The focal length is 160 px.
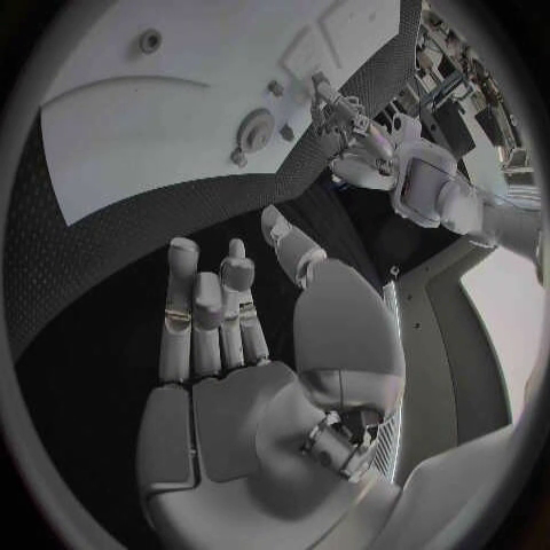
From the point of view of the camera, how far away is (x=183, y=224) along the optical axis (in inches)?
10.01

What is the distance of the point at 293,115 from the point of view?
0.207 meters

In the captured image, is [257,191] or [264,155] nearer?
[264,155]

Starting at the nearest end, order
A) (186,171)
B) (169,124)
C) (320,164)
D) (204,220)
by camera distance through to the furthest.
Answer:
1. (169,124)
2. (186,171)
3. (204,220)
4. (320,164)

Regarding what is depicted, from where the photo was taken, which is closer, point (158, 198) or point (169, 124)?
point (169, 124)

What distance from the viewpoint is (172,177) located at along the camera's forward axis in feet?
0.506

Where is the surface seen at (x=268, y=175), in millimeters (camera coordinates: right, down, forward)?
(-4, -192, 347)

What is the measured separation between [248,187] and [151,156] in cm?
23.5

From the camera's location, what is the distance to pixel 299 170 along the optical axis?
444 mm

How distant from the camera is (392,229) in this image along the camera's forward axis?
82.63 inches

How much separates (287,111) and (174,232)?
0.835 ft

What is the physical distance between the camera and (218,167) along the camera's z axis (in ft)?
0.671

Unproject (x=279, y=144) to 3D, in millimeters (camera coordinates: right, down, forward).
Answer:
(17, -202, 260)

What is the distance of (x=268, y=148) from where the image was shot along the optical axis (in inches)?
9.86

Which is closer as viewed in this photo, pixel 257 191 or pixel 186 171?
pixel 186 171

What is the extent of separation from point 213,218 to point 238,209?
0.271ft

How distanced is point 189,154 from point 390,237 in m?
3.012

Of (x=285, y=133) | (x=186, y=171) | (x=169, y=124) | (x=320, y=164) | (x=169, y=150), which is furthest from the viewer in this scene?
(x=320, y=164)

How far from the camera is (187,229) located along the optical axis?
278 millimetres

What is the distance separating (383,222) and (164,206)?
2.912 m

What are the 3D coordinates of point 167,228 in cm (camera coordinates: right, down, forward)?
(-17.6, -6.3, 22.6)

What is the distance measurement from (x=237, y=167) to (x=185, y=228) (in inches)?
5.39

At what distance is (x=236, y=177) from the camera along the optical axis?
26.4 cm
